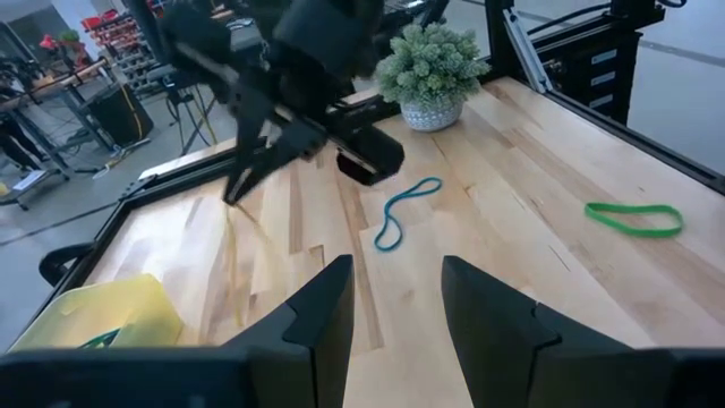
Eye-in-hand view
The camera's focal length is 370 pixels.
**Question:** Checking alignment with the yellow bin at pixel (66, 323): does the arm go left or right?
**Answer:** Pretty sure it's left.

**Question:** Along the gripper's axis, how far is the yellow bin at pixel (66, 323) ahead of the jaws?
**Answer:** About 22.0 cm, forward only.

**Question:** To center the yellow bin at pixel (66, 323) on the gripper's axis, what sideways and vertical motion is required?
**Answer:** Move the gripper 32.7 cm to the left and 19.0 cm down.

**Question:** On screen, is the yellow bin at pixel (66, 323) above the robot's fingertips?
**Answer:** No.

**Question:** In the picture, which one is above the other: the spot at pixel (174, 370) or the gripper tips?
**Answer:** In the picture, the gripper tips are above the spot at pixel (174, 370).

